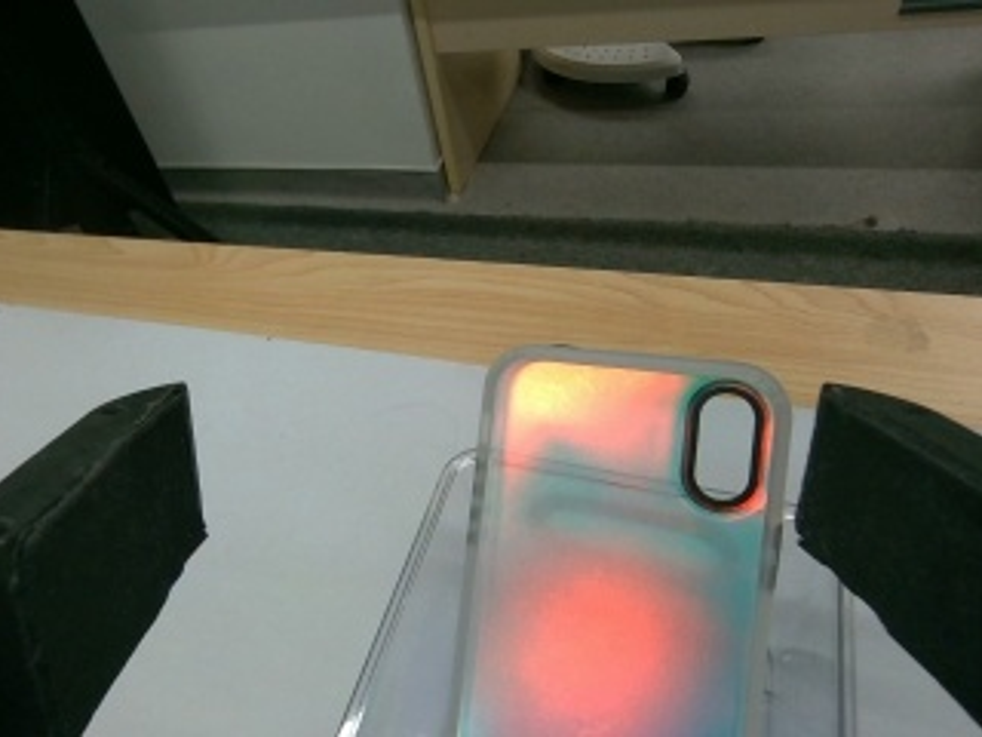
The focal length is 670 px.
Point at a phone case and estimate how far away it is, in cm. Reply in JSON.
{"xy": [627, 511], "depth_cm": 16.6}
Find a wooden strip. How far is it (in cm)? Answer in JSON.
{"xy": [977, 357], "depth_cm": 28.3}
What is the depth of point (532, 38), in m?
1.218
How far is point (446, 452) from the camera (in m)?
0.279
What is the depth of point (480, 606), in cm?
17.3
